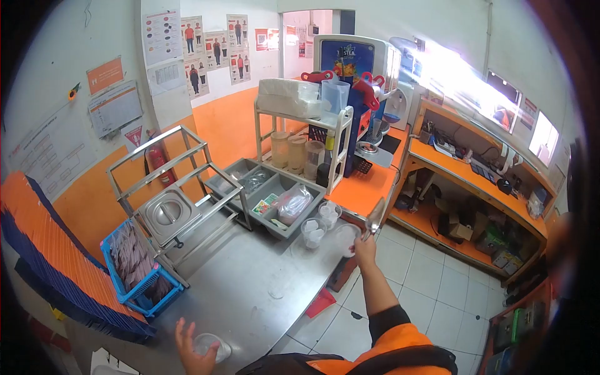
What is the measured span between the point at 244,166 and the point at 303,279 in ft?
2.107

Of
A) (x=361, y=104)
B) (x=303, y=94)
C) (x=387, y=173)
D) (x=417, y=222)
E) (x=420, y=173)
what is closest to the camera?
(x=303, y=94)

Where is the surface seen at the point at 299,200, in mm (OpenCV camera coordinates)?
(44, 54, 749)

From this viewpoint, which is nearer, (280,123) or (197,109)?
(197,109)

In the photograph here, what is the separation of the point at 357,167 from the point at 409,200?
1.054 metres

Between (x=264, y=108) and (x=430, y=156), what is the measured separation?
1.150 meters

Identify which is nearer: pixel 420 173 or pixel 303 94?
pixel 303 94

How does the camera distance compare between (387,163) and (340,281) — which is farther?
(340,281)

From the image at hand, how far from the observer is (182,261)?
23.20 inches

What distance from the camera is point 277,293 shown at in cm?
56.0

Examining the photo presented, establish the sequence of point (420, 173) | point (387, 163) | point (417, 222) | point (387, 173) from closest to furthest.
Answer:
1. point (387, 163)
2. point (387, 173)
3. point (417, 222)
4. point (420, 173)

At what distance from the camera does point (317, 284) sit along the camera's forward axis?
0.584 metres

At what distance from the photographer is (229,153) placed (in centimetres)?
232.9

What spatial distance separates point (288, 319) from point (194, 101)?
5.624ft

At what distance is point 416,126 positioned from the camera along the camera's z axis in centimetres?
131.1

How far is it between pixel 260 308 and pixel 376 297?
355 mm

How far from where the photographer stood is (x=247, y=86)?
1926 millimetres

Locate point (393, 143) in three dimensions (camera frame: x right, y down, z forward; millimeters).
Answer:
(807, -329, 1277)

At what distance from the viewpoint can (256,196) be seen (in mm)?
831

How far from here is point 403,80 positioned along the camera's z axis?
1.219 metres

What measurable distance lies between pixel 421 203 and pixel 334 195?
4.461 feet

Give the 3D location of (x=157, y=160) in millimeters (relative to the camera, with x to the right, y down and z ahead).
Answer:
(-1073, -216, 1303)

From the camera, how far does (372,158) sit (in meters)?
0.822
